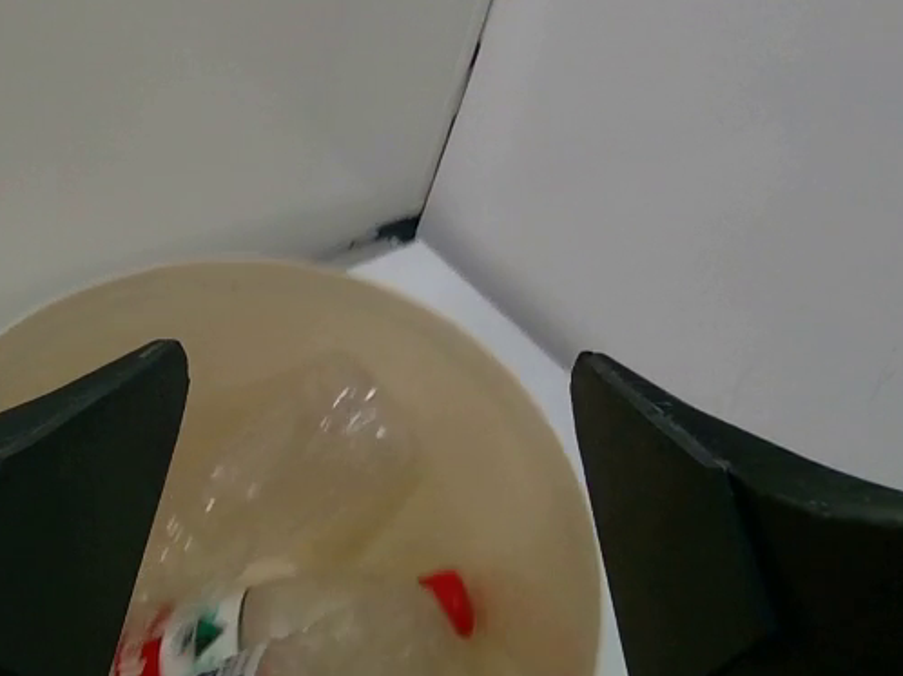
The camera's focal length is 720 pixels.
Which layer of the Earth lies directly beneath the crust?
The mantle
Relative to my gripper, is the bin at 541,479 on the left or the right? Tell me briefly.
Right, judging by the image.
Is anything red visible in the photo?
Yes, something red is visible.
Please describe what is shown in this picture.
Two dark gripper fingers are positioned over a round, cream-coloured container holding clear bottles, set near a corner between pale walls.
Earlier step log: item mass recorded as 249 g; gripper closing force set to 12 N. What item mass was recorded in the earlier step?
249 g
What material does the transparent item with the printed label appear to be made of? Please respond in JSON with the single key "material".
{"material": "plastic"}
